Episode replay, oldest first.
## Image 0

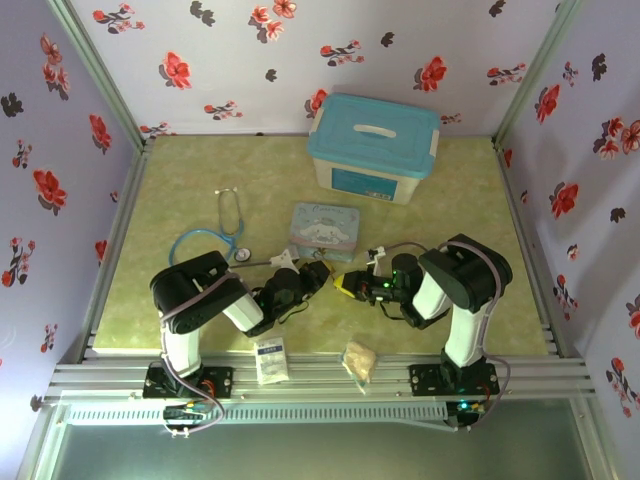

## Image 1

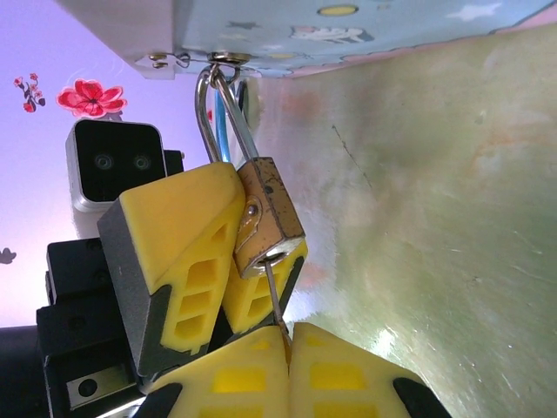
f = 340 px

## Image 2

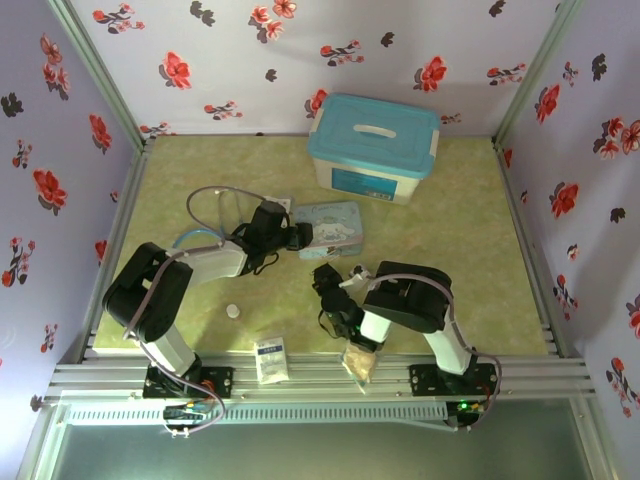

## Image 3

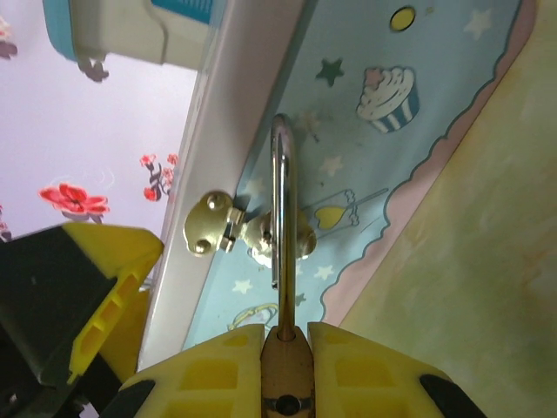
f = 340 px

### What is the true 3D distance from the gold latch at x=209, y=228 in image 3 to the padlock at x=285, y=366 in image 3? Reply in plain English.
4.2cm

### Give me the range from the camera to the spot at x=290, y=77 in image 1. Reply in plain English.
The depth is 18.0cm.

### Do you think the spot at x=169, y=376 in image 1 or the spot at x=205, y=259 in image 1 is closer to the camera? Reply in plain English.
The spot at x=169, y=376 in image 1 sits closer.

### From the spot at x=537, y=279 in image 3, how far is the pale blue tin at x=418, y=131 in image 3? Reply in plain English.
I'd say 4.5cm.

